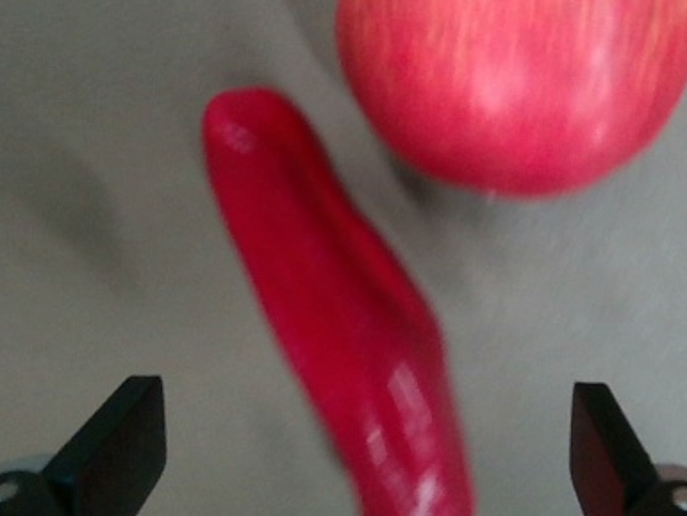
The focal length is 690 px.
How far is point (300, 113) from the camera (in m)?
0.184
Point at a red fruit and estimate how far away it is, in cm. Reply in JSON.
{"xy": [520, 15], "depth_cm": 11.8}
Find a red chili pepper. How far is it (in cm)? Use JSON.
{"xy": [357, 331], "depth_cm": 16.5}
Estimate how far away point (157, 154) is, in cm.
18.5
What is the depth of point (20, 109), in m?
0.180
